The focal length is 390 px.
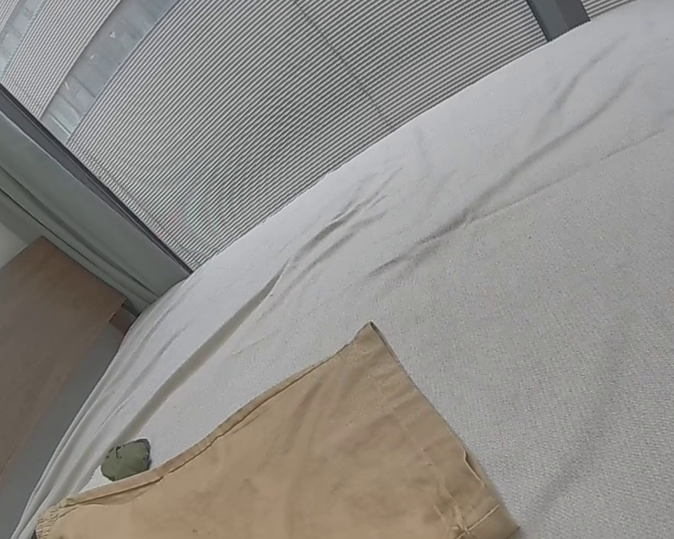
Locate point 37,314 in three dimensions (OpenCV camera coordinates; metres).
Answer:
(-0.928, 0.089, 1.044)

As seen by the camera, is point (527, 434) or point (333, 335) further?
point (333, 335)

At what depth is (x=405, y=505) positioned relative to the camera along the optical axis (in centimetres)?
19.2

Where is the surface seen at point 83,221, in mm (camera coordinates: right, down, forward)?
(-806, -194, 1166)

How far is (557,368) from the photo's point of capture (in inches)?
8.36

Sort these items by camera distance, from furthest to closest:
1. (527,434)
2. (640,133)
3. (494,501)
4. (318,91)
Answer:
1. (318,91)
2. (640,133)
3. (527,434)
4. (494,501)

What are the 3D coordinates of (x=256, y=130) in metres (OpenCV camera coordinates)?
(-0.227, -0.412, 1.168)

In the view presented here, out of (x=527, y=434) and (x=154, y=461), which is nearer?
(x=527, y=434)

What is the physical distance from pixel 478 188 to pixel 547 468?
349 millimetres

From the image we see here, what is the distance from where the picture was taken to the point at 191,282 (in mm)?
1164

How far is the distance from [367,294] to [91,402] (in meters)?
0.912

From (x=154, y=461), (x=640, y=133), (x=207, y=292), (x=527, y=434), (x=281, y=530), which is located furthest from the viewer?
(x=207, y=292)

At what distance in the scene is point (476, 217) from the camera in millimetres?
404

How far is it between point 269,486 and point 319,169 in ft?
3.399

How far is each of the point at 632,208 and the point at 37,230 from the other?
1539 mm

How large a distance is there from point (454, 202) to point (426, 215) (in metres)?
0.037

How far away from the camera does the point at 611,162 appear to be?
33.8cm

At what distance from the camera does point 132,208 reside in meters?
1.313

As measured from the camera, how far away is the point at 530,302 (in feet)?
0.881

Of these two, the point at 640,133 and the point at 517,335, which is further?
the point at 640,133

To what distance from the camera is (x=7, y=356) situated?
0.892m

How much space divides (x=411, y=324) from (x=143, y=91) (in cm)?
118.2

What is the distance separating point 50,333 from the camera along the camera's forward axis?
3.418 ft
